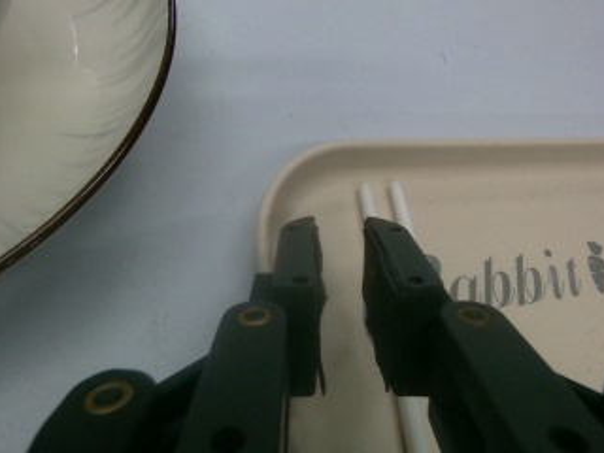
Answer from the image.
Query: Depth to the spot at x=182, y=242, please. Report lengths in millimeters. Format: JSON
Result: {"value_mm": 114}
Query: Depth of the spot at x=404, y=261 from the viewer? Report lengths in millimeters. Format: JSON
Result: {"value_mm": 79}
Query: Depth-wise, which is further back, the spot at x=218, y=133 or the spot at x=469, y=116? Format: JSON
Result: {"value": "spot at x=469, y=116"}
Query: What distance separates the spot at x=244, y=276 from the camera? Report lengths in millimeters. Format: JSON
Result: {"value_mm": 114}
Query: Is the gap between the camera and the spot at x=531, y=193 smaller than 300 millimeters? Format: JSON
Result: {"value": true}
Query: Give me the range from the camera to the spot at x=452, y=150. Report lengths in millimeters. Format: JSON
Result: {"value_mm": 140}
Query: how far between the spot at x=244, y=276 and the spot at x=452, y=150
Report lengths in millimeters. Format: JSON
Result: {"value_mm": 83}
